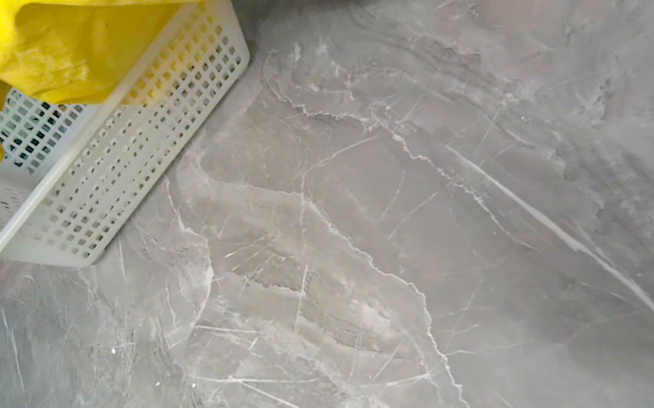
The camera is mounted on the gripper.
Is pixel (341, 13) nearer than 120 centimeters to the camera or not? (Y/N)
Y.

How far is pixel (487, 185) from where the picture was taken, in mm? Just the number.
330

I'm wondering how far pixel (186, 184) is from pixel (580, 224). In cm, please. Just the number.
36.1

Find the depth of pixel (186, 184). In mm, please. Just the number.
485

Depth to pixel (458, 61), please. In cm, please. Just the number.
39.5

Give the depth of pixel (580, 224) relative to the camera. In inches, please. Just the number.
11.3

